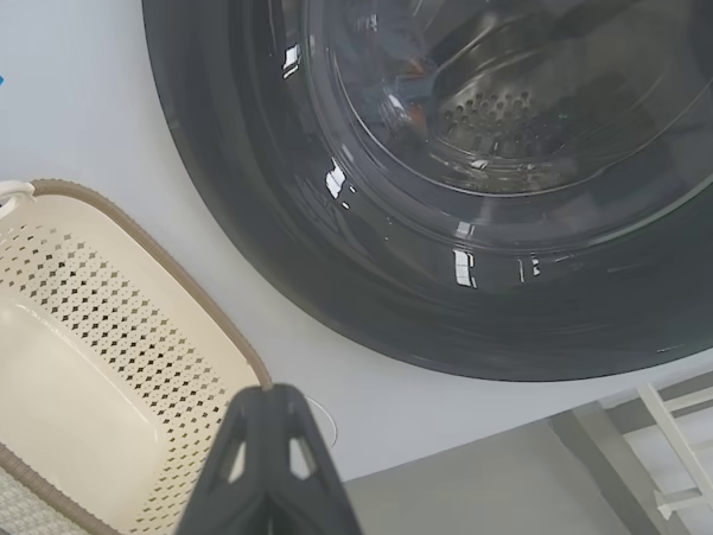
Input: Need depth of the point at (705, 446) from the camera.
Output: 141.5 centimeters
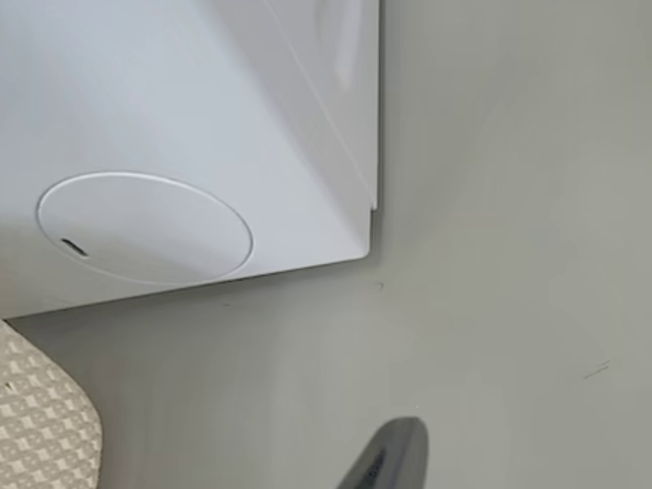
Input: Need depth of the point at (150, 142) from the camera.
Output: 38.7 centimeters
